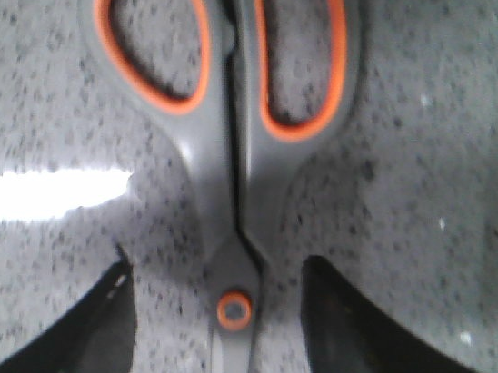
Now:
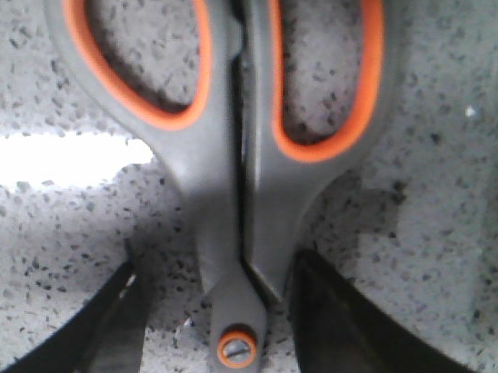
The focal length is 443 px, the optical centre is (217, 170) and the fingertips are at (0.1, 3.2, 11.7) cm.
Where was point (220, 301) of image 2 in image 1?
[219, 266]
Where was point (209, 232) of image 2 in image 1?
[209, 204]
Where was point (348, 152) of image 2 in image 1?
[322, 131]
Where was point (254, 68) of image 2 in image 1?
[245, 62]
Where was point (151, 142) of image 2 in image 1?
[160, 124]
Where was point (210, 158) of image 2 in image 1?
[209, 139]
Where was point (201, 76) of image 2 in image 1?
[201, 70]
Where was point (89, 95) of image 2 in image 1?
[110, 87]
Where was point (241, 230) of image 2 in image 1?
[236, 203]
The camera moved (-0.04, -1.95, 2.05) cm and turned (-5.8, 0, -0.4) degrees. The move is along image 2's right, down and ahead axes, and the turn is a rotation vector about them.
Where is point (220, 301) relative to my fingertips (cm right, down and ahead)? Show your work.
Match in image 1: (219, 266)
Lens distortion: small
With the camera's turn undone = (219, 266) rotated by (5.8, 0, 0.4) degrees = (218, 220)
Shift in y = 220 - 301 = -81 px
Pixels from centre = 220 - 170 = 50 px
Depth = (focal length * move down - pixels from centre * move ahead) / shift = (443 * (-1.95) - 50 * 2.05) / (-81) = (-863.85 - 102.5) / (-81) = -966.35 / (-81) = 11.9 cm
Right of the camera = (x - centre x) * depth / focal length = (220 - 217) * 11.9 / 443 = 0.1 cm
Down from the camera = (y - centre y) * depth / focal length = (301 - 170) * 11.9 / 443 = 3.5 cm
From the fingertips = (right, down, depth) - fingertips = (0.1, 3.5, 11.9) - (0.1, 3.2, 11.7) = (0.0, 0.3, 0.2) cm
Is that point where the fingertips would close? yes
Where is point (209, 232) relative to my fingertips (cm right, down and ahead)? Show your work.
Match in image 1: (209, 204)
Lens distortion: small
With the camera's turn undone = (209, 204) rotated by (5.8, 0, 0.4) degrees = (209, 159)
Shift in y = 159 - 232 = -73 px
Pixels from centre = 159 - 170 = -11 px
Depth = (focal length * move down - pixels from centre * move ahead) / shift = (443 * (-1.95) - (-11) * 2.05) / (-73) = (-863.85 - (-22.55)) / (-73) = -841.3 / (-73) = 11.5 cm
Right of the camera = (x - centre x) * depth / focal length = (209 - 217) * 11.5 / 443 = -0.2 cm
Down from the camera = (y - centre y) * depth / focal length = (232 - 170) * 11.5 / 443 = 1.6 cm
From the fingertips = (right, down, depth) - fingertips = (-0.2, 1.6, 11.5) - (0.1, 3.2, 11.7) = (-0.3, -1.6, -0.2) cm
Is that point where the fingertips would close? maybe
